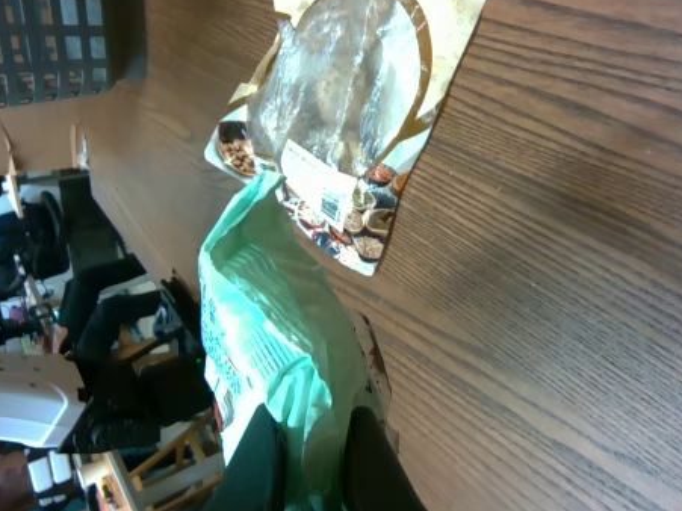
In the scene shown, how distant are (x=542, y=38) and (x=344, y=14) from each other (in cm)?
9.4

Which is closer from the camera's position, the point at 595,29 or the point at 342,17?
the point at 595,29

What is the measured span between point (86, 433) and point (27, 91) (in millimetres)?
336

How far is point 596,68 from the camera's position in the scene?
0.18 m

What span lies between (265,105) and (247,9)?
4.50 inches

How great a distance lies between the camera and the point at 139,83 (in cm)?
57.1

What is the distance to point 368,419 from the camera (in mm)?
83

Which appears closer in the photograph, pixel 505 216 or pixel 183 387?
pixel 505 216

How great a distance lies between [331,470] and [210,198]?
0.43 meters

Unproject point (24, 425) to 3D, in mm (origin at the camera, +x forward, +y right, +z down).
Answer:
(397, -260, 140)

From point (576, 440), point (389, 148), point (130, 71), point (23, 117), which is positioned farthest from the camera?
point (23, 117)

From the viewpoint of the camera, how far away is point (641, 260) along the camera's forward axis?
0.596 ft

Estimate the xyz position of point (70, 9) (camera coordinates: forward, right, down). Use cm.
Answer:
(45.6, -25.8, -23.4)

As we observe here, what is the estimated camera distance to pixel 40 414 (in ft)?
1.31

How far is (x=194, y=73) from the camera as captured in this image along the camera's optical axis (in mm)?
449

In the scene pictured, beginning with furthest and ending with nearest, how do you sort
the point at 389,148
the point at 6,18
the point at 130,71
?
1. the point at 130,71
2. the point at 6,18
3. the point at 389,148

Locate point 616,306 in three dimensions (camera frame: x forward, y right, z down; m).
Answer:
(0.193, 0.107, 0.020)

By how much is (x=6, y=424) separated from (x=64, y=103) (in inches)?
26.29

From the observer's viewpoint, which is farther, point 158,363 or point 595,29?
point 158,363

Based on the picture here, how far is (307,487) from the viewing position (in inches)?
3.08

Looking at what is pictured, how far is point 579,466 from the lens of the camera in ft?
0.73

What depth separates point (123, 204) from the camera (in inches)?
29.36

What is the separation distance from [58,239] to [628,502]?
11.228ft
